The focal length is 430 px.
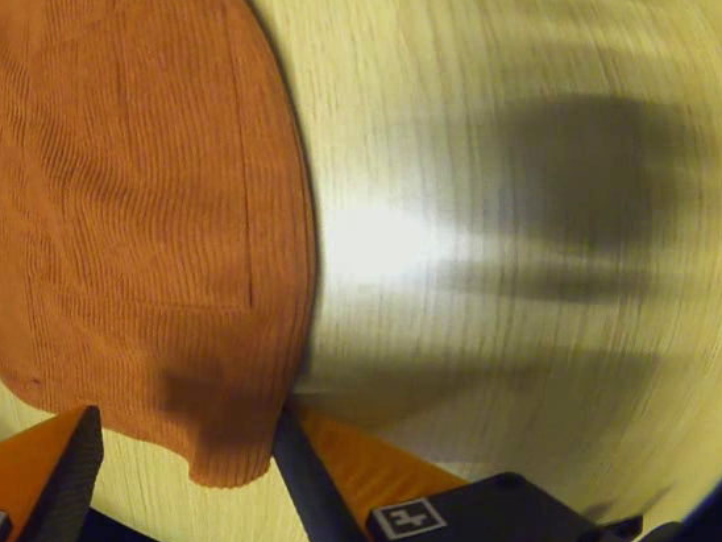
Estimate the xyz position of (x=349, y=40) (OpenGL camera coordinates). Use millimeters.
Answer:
(3, 85, -123)

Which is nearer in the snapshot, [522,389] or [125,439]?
[522,389]

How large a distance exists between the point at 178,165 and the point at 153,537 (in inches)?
9.52

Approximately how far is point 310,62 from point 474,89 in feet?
0.185

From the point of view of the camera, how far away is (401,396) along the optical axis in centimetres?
13.9

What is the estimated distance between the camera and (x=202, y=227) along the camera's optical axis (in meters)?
0.140

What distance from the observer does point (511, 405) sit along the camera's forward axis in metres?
0.130

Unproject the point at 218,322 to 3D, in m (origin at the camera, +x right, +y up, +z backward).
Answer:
(-0.050, -0.021, -0.144)

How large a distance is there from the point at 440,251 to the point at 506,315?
0.031 meters

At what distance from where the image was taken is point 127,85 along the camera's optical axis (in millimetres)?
139

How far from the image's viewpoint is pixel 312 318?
14.3 centimetres

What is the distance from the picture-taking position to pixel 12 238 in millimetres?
169

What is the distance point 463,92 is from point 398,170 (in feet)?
0.115

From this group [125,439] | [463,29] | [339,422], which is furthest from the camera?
[125,439]

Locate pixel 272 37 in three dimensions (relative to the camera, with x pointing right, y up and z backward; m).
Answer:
(-0.025, 0.094, -0.129)

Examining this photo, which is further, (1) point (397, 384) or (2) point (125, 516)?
(2) point (125, 516)

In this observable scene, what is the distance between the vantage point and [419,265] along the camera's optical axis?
131mm

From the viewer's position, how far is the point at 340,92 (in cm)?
12.8

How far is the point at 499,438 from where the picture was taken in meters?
0.132

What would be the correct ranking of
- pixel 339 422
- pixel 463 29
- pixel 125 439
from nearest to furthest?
pixel 463 29, pixel 339 422, pixel 125 439

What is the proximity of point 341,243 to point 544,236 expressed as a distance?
0.215ft

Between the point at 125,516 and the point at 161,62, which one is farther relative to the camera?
the point at 125,516

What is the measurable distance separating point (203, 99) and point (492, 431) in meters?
0.166
